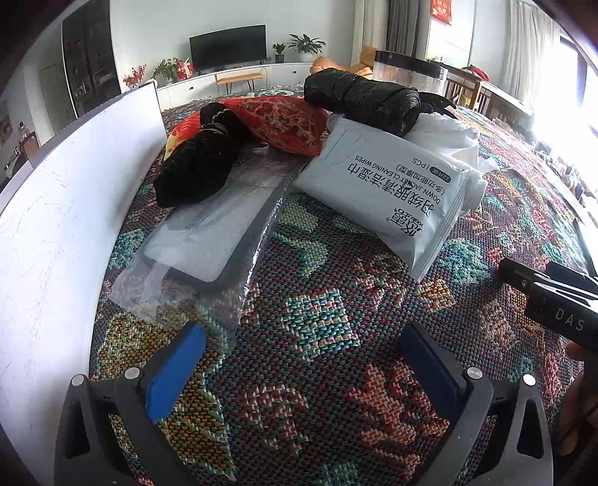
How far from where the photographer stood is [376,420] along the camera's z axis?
0.08m

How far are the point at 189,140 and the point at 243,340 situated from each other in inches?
5.67

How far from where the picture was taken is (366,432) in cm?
8.0

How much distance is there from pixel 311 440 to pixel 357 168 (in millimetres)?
158

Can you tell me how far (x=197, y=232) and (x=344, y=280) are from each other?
96 mm

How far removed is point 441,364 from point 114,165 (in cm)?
26.3

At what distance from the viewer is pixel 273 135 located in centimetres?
15.8

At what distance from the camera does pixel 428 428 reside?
0.251ft

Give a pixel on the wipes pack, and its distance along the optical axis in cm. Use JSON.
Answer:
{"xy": [389, 194], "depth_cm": 13.0}

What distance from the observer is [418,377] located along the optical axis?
0.278ft

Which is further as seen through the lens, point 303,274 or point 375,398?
point 303,274

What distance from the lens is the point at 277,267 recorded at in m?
0.14

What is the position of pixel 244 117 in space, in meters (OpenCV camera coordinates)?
(-0.045, -0.109, 0.152)

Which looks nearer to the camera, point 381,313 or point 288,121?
point 381,313

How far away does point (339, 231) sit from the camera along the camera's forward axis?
15.6 centimetres

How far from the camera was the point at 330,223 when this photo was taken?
0.16 metres

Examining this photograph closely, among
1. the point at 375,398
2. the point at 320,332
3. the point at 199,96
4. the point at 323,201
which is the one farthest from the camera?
the point at 199,96

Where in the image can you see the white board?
[67, 209]

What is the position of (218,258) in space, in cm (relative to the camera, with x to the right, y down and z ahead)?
(-4.7, 0.1, 12.5)
